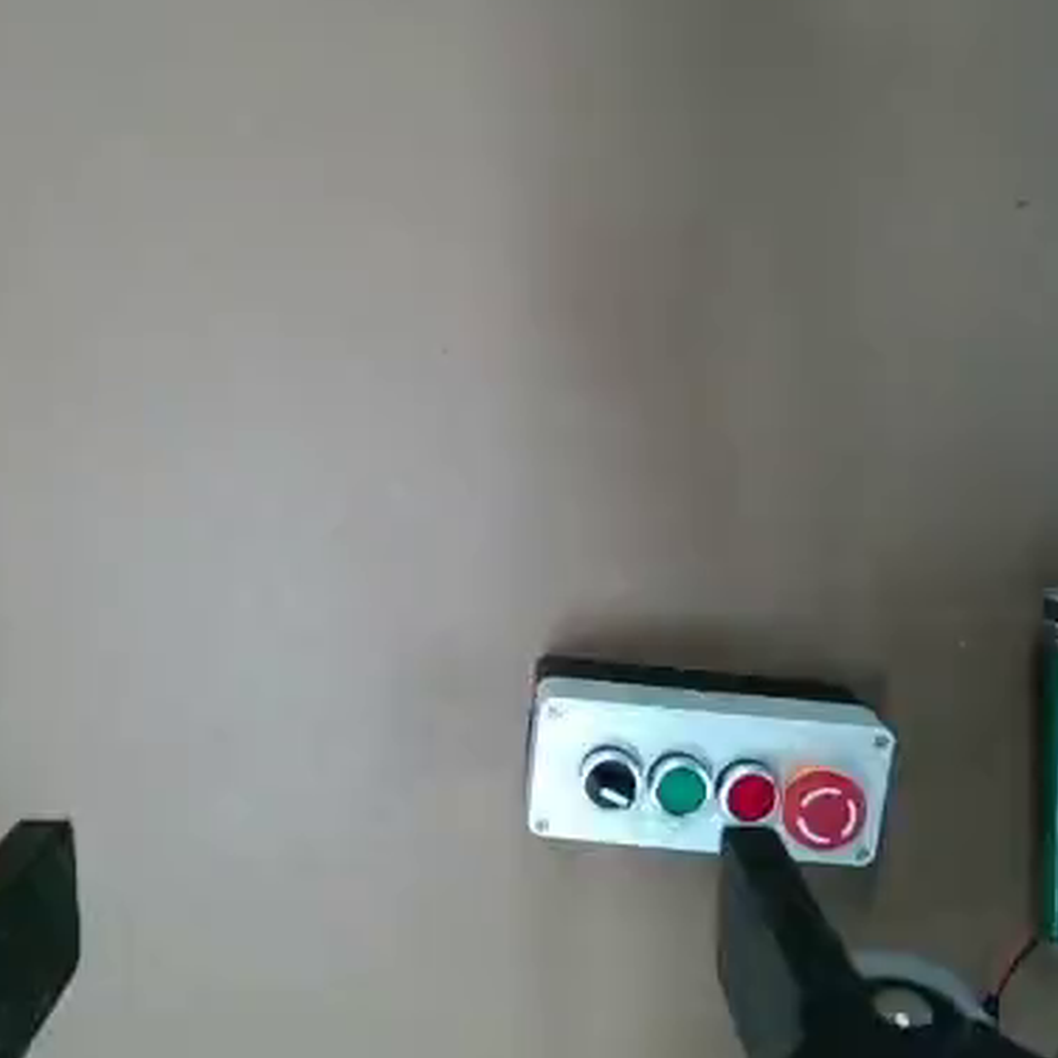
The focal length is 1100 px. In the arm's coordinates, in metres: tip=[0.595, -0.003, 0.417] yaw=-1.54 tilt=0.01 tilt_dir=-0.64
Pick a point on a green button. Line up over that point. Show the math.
Green button: at (679, 794)
Going straight down, the gripper lands at: (455, 490)
Gap right in the image ~ 0.107 m
Gap up in the image ~ -0.136 m
Image right, in the arm's axes = (cos(yaw), sin(yaw)) = (cos(-1.54), sin(-1.54)) = (0.031, -1.000)
Image up, in the arm's axes = (-sin(yaw), cos(yaw)) = (1.000, 0.031)
Move = gap right * image right + gap up * image up = 0.107 * (0.031, -1.000) + (-0.136) * (1.000, 0.031) = (-0.133, -0.111) m
Target = tip + move = (0.595, -0.003) + (-0.133, -0.111) = (0.462, -0.114) m
Length of the move = sqrt((-0.133)**2 + (-0.111)**2) = 0.173 m
Lined up before the move (within 0.02 m)? 0.173 >= 0.02, so no
